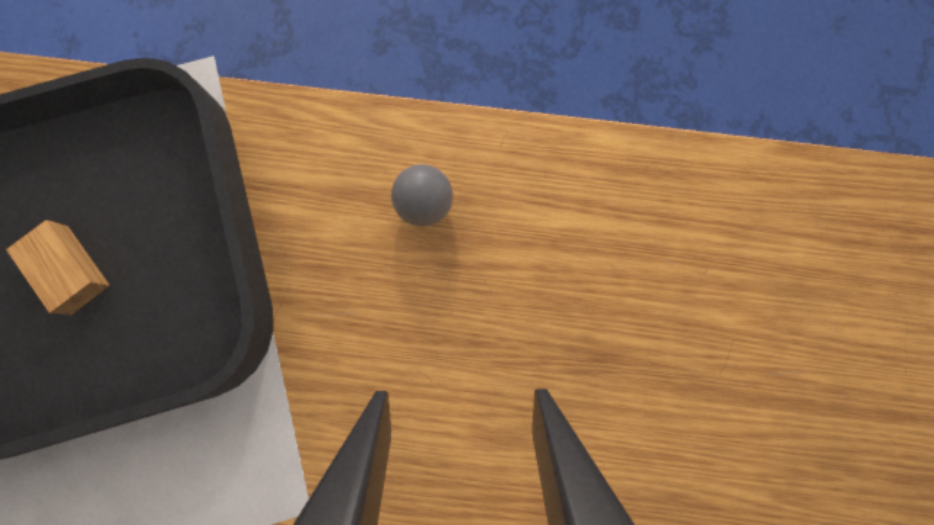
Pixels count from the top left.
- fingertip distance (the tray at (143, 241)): 35.2 cm
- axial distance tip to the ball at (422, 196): 23.4 cm
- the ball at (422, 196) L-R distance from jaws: 2.4 cm left
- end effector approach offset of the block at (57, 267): 23.3 cm
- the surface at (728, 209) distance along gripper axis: 26.3 cm
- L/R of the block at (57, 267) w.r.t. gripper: left
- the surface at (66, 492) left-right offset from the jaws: 26.7 cm left
